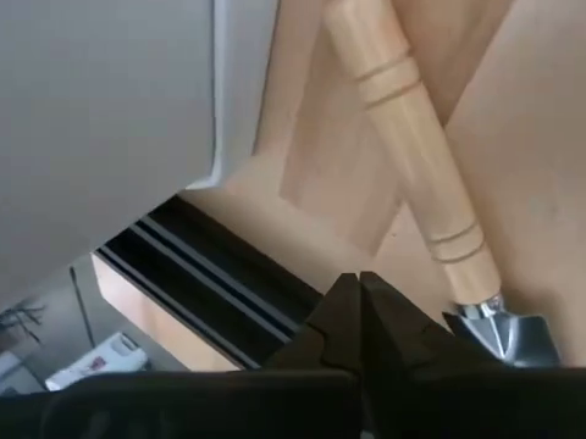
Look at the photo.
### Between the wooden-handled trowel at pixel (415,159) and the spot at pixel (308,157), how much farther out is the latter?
3.6 cm.

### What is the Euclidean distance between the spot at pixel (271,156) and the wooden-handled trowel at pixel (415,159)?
6.1 cm.

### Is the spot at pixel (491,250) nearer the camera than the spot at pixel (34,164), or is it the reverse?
The spot at pixel (34,164).

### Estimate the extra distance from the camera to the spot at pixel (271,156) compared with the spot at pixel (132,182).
4.4 cm.

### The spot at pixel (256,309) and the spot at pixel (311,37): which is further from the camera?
The spot at pixel (256,309).

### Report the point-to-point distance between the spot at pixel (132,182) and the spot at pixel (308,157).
5.9 cm.

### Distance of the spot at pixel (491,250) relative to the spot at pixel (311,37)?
8.3 cm.

